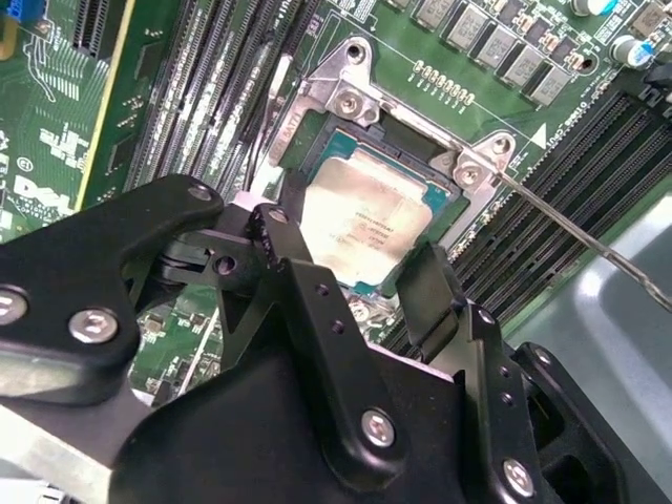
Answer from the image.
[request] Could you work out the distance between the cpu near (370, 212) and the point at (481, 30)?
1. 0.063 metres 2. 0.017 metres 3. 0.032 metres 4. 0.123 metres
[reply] 1
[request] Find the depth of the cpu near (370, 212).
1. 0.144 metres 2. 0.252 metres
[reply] 1
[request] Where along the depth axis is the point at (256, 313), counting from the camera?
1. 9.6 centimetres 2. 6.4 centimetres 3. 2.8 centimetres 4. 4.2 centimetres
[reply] 1
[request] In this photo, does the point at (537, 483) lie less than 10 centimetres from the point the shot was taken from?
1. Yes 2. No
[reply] 1
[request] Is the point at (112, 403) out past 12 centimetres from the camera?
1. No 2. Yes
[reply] 1
